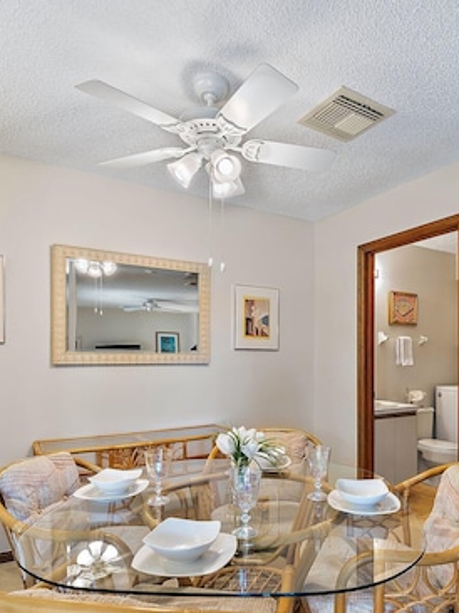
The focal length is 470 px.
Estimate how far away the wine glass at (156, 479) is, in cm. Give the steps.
Edge pixels: (155, 445), (158, 506)
Physical size ≈ 24.3 cm
Size in the image = sqrt((158 - 155)^2 + (506 - 445)^2) = 61 px
Depth = focal length * physical size / size in the image = 470 * 24.3 / 61 = 187.2 cm
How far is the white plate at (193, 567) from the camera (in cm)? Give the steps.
Edge pixels: (131, 567), (237, 550)
Physical size ≈ 29.5 cm
Size in the image = sqrt((237 - 131)^2 + (567 - 550)^2) = 107 px
Depth = focal length * physical size / size in the image = 470 * 29.5 / 107 = 129.6 cm
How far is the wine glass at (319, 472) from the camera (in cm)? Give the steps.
Edge pixels: (319, 444), (314, 501)
Physical size ≈ 23.5 cm
Size in the image = sqrt((319 - 314)^2 + (501 - 444)^2) = 57 px
Depth = focal length * physical size / size in the image = 470 * 23.5 / 57 = 193.8 cm
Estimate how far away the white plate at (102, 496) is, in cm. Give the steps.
Edge pixels: (71, 495), (147, 489)
Physical size ≈ 30.8 cm
Size in the image = sqrt((147 - 71)^2 + (495 - 489)^2) = 76 px
Depth = focal length * physical size / size in the image = 470 * 30.8 / 76 = 190.5 cm
